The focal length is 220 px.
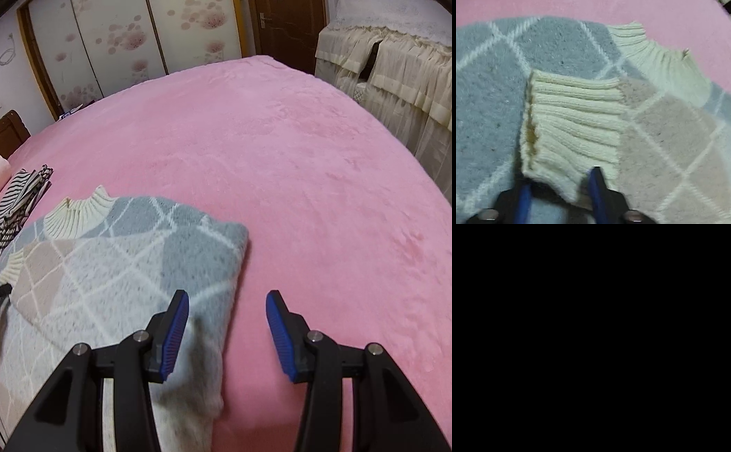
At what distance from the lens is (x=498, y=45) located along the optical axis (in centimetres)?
13.4

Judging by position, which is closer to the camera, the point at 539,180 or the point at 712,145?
the point at 539,180

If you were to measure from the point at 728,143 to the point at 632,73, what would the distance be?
0.154 m

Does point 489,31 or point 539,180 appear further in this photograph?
point 489,31

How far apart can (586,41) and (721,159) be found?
180mm

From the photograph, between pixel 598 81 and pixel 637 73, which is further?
pixel 637 73

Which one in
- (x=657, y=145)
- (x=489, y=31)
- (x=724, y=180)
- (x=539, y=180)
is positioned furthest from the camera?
(x=724, y=180)

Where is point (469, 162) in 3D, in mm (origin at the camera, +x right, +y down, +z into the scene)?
(-62, 26, 99)

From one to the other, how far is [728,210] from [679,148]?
0.293ft

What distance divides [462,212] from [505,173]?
3.1 cm

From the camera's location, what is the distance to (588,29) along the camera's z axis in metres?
0.191

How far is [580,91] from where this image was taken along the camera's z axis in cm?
14.6

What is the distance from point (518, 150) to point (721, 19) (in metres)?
0.713

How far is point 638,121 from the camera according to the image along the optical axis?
0.538 feet

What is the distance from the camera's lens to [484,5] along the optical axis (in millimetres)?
172

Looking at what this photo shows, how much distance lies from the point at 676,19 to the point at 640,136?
0.958 feet

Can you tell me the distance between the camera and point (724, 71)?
1.180 feet

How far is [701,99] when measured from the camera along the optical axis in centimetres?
25.5

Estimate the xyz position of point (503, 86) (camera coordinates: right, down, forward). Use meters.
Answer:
(-0.054, -0.016, 0.126)

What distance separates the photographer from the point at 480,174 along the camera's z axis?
9.9 cm

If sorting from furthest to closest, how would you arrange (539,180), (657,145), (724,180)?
1. (724,180)
2. (657,145)
3. (539,180)

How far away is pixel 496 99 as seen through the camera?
0.120m

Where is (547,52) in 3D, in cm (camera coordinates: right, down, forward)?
(-3.2, -4.3, 15.5)
